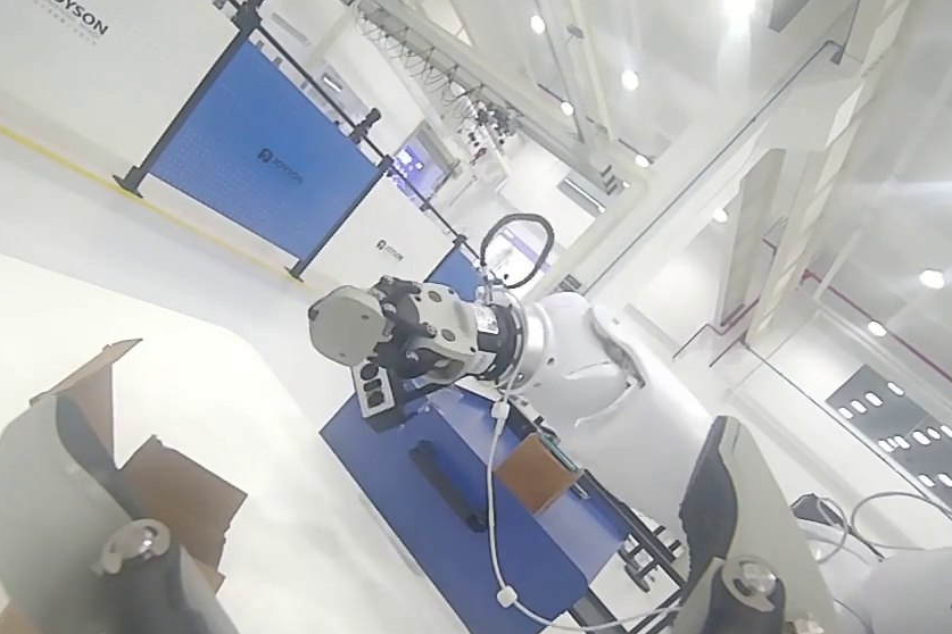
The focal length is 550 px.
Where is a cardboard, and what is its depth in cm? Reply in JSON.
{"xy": [532, 472], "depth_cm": 75.8}
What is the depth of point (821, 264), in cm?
701.8
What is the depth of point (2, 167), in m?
2.241
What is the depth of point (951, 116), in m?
4.713
